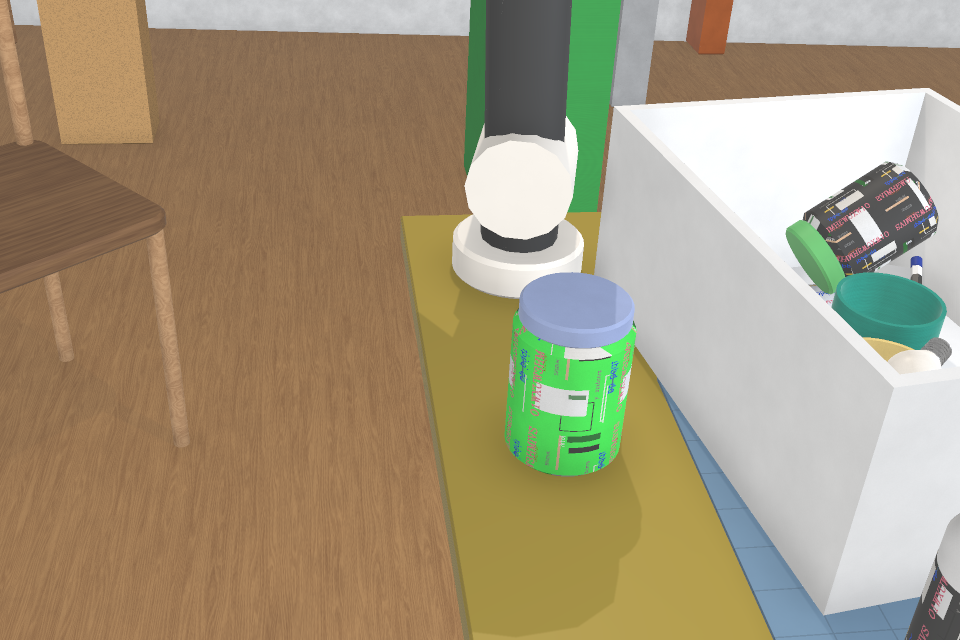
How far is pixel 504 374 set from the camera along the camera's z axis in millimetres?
853

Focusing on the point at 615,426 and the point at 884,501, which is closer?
the point at 884,501

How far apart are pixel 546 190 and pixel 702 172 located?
14.1cm

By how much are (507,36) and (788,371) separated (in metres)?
0.361

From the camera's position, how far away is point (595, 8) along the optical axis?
208.3cm

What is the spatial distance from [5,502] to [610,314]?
142.3cm

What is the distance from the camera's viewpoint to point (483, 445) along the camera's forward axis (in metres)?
0.776

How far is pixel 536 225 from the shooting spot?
3.011ft

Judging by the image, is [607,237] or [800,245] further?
[607,237]

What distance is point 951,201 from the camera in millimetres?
928

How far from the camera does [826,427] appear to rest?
2.051 feet

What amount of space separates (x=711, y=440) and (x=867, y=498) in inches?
7.03

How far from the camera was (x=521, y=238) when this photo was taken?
926mm

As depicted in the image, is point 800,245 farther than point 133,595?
No

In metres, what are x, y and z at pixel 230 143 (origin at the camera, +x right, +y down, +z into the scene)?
(-0.710, -0.502, 3.060)

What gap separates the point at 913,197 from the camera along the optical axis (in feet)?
2.673

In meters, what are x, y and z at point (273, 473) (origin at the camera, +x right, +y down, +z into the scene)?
(-0.360, 0.268, 1.875)
